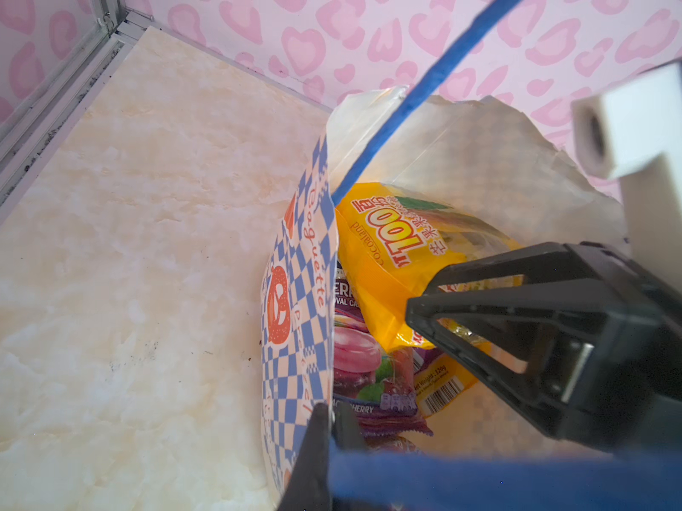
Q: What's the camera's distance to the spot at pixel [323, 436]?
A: Its depth is about 0.076 m.
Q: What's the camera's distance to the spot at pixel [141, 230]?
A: Its depth is about 0.324 m.
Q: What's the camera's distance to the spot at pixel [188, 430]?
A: Its depth is about 0.276 m.
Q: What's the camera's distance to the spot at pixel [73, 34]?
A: Its depth is about 0.408 m.
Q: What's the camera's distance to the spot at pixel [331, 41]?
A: Its depth is about 0.468 m.
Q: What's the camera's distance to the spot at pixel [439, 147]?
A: Its depth is about 0.235 m.
